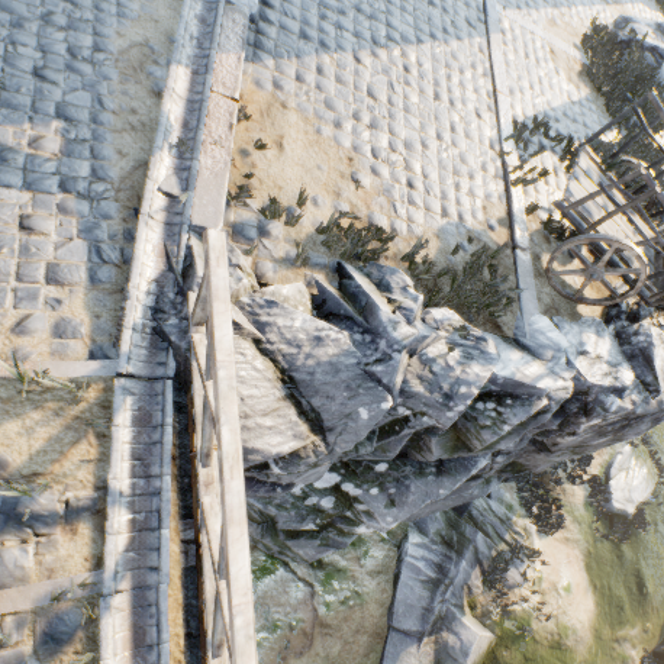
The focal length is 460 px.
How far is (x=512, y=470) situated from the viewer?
26.4 feet

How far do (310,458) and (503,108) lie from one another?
6.23m

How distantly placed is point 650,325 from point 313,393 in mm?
4921

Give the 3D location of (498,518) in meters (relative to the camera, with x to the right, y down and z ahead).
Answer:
(4.80, 5.37, 12.62)

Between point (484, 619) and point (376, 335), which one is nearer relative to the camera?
point (376, 335)

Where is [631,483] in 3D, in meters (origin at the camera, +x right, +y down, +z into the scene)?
(11.12, 5.63, 15.89)

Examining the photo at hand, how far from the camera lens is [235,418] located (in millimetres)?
2728

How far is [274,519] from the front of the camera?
6.47 metres

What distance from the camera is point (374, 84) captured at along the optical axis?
20.8ft

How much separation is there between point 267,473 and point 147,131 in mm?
3848

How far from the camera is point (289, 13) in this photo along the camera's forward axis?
617cm

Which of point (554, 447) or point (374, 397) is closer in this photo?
point (374, 397)

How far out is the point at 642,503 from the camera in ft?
51.5

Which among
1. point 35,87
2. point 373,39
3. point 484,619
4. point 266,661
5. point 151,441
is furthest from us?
point 484,619

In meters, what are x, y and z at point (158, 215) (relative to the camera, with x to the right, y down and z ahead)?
(-1.55, -1.04, 4.47)

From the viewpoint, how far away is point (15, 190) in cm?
439

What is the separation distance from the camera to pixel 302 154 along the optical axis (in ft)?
17.8

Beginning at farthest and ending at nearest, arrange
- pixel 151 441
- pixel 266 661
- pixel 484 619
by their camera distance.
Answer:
pixel 484 619 > pixel 266 661 > pixel 151 441

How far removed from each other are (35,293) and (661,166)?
10221mm

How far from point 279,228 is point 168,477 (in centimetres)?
266

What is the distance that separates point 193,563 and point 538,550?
12.3 meters

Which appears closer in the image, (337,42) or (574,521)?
(337,42)

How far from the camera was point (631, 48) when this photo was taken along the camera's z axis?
893 cm
